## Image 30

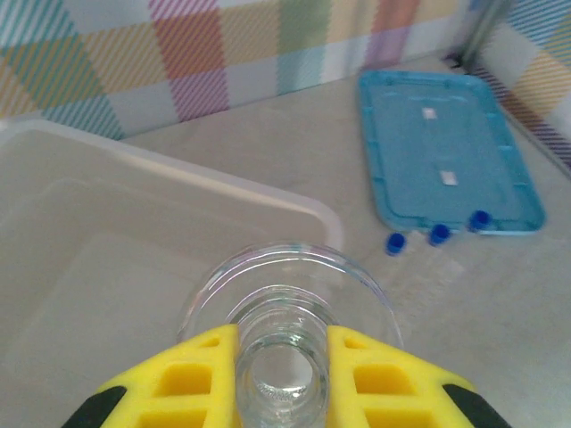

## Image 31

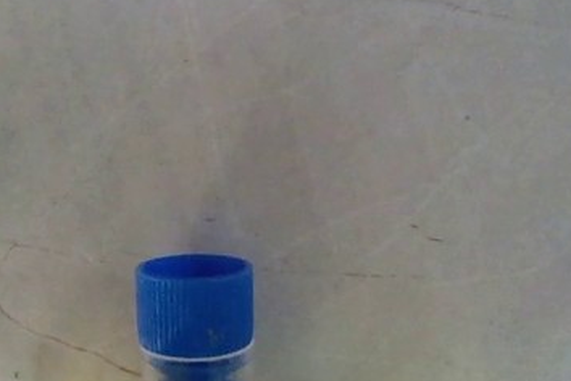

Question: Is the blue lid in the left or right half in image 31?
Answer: left

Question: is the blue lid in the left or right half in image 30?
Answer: right

